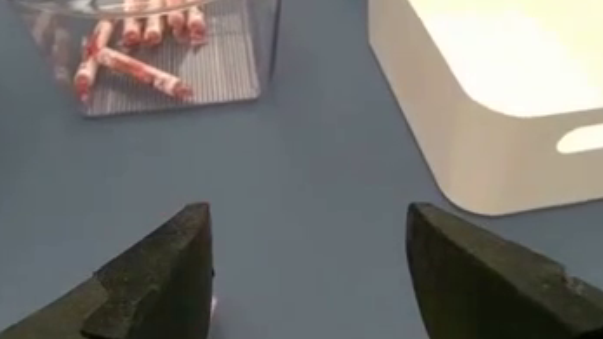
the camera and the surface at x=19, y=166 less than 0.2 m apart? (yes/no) no
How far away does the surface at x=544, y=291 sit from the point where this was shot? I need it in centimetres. 7.3 cm
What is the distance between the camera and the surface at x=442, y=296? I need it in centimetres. 9.2 cm
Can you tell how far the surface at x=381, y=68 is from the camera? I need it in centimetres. 39.0 cm
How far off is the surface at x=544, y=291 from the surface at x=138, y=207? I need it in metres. 0.267 m
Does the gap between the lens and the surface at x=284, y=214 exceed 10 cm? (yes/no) yes
